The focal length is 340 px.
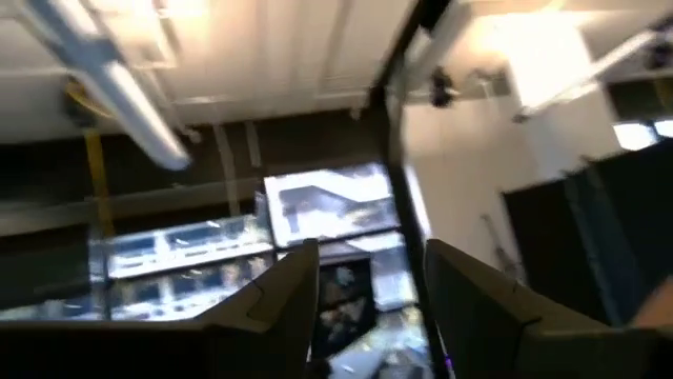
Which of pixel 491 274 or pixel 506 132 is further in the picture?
pixel 506 132

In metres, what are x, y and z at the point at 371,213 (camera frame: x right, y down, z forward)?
(0.289, 0.181, 3.093)

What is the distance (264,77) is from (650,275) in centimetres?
272.6

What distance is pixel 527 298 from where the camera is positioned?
0.067m

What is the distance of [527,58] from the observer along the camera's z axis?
2.729m

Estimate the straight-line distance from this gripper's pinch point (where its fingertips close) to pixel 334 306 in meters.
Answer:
1.186

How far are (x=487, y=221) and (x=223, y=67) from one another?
2.496 metres

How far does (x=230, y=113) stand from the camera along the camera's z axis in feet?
9.355

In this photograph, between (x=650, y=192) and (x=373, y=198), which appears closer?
(x=650, y=192)

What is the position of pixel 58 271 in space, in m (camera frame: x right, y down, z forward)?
(-2.174, 0.601, 2.603)

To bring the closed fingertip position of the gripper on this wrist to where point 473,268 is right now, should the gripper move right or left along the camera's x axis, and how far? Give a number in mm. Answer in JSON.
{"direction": "right", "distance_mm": 22}

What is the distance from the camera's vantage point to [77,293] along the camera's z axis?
102.22 inches

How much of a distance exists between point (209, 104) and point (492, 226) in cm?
261.5

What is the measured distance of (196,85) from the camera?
244.0 centimetres

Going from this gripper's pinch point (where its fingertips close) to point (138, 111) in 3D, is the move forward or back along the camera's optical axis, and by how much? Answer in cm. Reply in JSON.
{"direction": "forward", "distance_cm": 144.1}

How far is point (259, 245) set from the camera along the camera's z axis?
291.1 centimetres

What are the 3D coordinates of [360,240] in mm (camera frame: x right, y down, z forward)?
(182, 421, 3039)

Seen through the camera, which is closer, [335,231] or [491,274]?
[491,274]

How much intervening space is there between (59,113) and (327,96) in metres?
1.982

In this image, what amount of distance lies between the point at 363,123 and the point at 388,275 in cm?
140.3

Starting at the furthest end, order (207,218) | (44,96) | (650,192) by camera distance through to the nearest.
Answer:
(207,218) > (44,96) > (650,192)

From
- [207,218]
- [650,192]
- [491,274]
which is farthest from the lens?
[207,218]

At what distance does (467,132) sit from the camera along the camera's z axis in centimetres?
316.3

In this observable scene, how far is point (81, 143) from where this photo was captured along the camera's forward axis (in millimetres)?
2784

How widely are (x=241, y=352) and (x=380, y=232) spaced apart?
307.9cm

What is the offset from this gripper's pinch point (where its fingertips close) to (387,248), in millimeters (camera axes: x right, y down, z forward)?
(415, 476, 2925)

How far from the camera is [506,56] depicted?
2.746 meters
